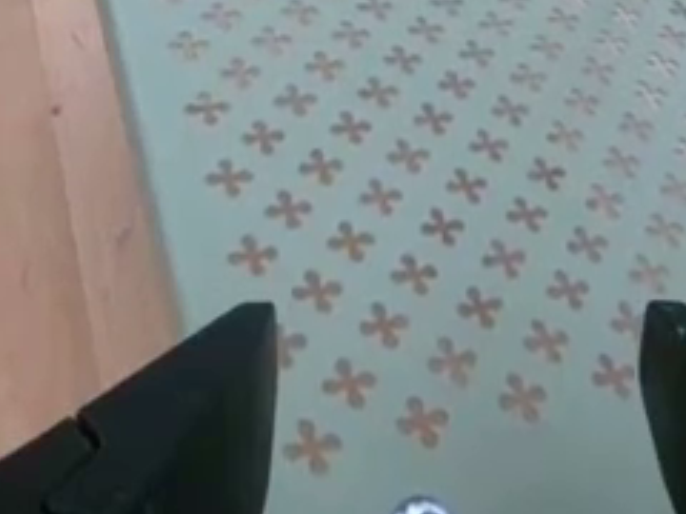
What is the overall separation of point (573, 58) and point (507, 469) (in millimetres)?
91

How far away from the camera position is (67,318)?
0.931 feet

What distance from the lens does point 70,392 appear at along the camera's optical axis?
0.270 m

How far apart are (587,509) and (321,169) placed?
0.217 ft

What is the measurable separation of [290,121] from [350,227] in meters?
0.024

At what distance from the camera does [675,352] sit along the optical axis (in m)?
0.095

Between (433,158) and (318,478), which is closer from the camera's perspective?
(318,478)

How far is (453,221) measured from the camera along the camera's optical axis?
152mm

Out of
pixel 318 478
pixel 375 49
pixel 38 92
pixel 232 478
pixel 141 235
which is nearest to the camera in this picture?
pixel 232 478

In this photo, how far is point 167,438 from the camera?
72 mm

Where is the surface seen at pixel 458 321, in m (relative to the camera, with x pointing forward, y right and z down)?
(0.140, 0.017, 0.009)

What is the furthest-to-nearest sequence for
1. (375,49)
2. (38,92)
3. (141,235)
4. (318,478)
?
(38,92) → (141,235) → (375,49) → (318,478)

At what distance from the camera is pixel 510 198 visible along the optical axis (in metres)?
0.157

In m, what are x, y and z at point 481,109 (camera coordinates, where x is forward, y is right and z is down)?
(0.169, 0.026, -0.027)

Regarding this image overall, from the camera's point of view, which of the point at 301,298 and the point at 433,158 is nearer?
the point at 301,298

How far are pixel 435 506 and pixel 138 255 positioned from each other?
197 mm

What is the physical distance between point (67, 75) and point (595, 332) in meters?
0.258

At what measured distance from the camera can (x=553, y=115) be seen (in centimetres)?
17.1

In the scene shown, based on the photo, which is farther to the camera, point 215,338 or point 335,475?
point 335,475

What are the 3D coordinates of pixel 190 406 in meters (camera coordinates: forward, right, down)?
(0.078, -0.013, 0.012)

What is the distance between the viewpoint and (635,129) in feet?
0.565

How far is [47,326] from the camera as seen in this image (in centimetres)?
28.1

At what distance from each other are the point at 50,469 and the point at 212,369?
0.069 ft
